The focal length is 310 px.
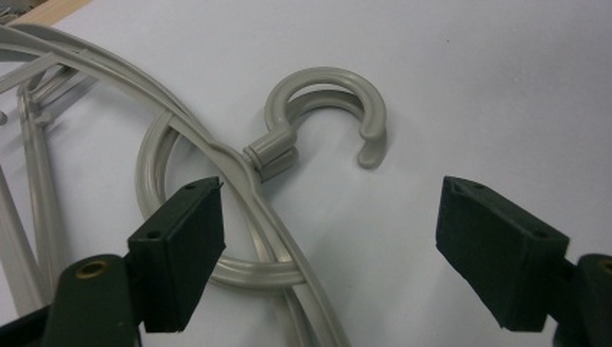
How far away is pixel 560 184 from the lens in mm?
157

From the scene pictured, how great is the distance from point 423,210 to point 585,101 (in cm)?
12.2

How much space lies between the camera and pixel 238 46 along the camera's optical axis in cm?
23.3

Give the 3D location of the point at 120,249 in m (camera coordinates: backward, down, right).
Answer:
(-0.157, 0.038, -0.094)

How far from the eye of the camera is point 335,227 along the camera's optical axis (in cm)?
15.5

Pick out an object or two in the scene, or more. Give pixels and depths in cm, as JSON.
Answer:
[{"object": "hook", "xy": [339, 109], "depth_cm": 19.4}]

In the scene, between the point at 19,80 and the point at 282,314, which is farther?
the point at 19,80

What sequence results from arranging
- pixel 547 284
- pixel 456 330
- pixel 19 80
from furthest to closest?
1. pixel 19 80
2. pixel 456 330
3. pixel 547 284

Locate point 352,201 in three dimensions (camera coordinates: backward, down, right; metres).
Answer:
(-0.162, 0.014, 0.024)

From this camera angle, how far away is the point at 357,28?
0.232 m

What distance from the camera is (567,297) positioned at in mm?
63

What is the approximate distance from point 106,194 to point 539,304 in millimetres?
197

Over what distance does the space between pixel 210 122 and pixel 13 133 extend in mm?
134

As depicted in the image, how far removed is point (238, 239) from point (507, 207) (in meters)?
0.117

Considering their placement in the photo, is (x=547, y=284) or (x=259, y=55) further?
(x=259, y=55)

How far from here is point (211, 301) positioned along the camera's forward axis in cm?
14.2

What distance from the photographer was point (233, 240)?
0.511ft

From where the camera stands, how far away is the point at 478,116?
183 mm
